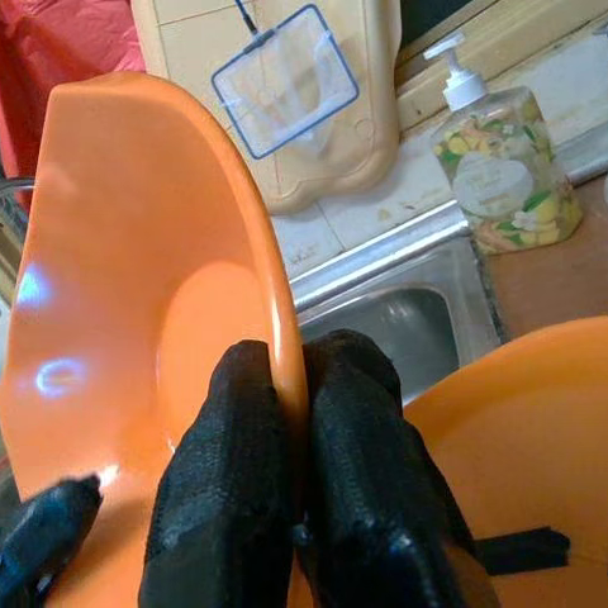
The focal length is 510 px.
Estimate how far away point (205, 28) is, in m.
0.522
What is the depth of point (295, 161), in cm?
56.0
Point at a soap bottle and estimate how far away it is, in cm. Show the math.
Position in the image: (518, 203)
Edge pixels: (448, 38), (535, 246)
Apparent span = √((535 − 448)² + (246 − 38)²) = 225 px
Real span ≈ 17.6 cm
Distance = focal length × real span / apparent span = 510 × 17.6 / 225 = 39.9 cm
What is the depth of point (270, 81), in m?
0.509
